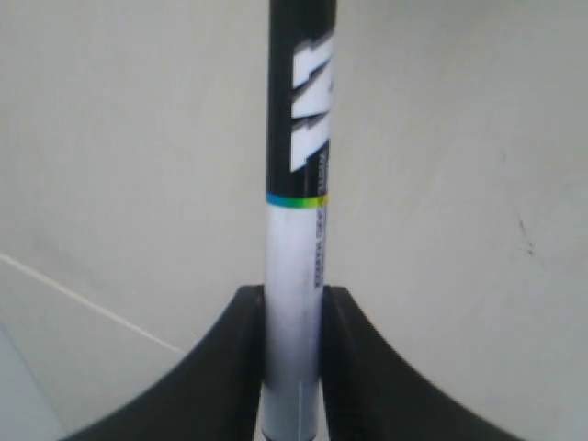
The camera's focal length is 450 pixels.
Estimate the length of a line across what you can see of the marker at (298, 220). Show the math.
Actual size ≈ 1.3 cm
Opposite edges: (267, 219), (325, 221)
Apparent size = √((325 - 267)² + (221 - 219)²) = 58 px
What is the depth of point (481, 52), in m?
0.151
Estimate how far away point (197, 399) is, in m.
0.068
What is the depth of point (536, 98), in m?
0.153
